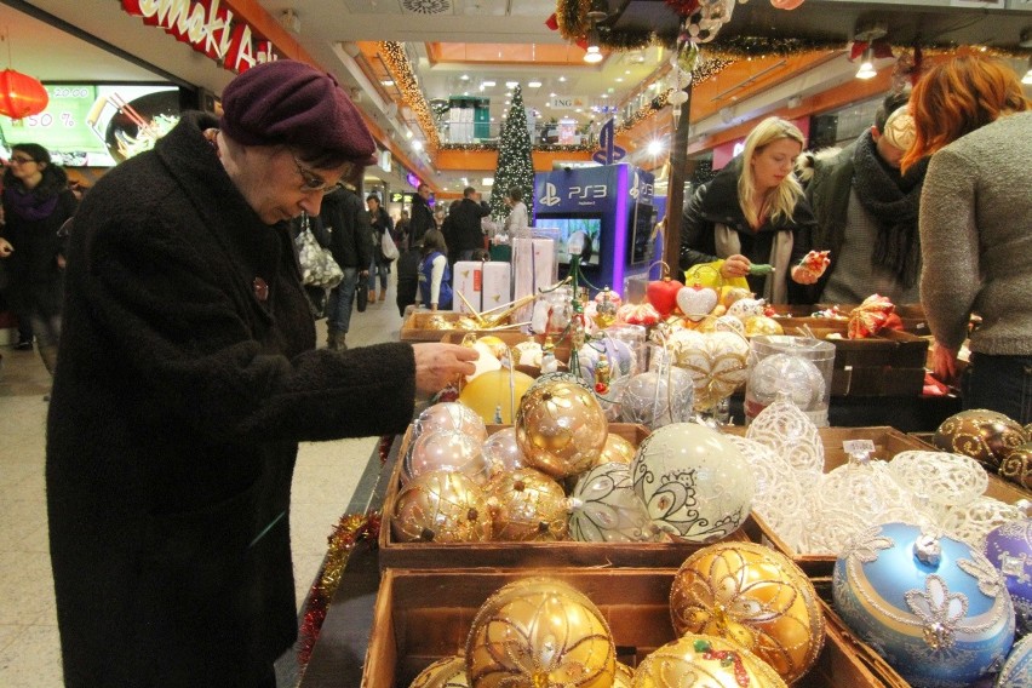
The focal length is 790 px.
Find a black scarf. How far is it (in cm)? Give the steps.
Location: (890, 208)
Endpoints: (870, 132), (911, 286)
Size in pixels = √((911 - 870)² + (286 - 132)²) = 159 px
True size ≈ 46.7 cm
Distance = focal length · true size / size in pixels = 790 · 46.7 / 159 = 232.0 cm
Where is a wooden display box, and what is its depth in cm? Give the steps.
Location: (528, 550)
Endpoints: (379, 539), (743, 539)
Size in pixels = 743 - 379 = 364 px
True size ≈ 40.4 cm
Distance = focal length · true size / size in pixels = 790 · 40.4 / 364 = 87.7 cm
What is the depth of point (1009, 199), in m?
1.461
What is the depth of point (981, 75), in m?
1.576
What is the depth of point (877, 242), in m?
2.406
